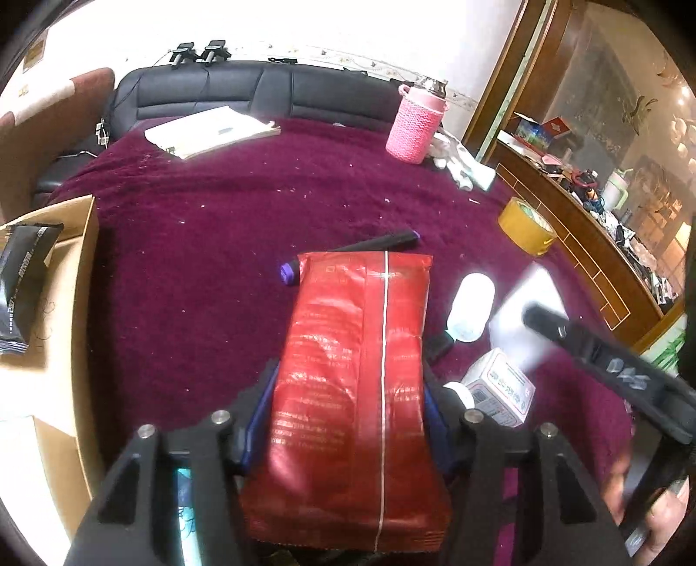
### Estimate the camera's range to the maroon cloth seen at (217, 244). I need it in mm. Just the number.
196

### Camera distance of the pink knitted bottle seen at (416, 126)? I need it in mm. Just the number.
394

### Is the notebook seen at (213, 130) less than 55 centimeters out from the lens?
yes

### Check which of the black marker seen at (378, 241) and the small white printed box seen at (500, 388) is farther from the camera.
black marker

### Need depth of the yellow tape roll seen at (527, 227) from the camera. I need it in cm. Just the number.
35.3

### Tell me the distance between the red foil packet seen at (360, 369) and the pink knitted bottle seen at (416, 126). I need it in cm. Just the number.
45.0

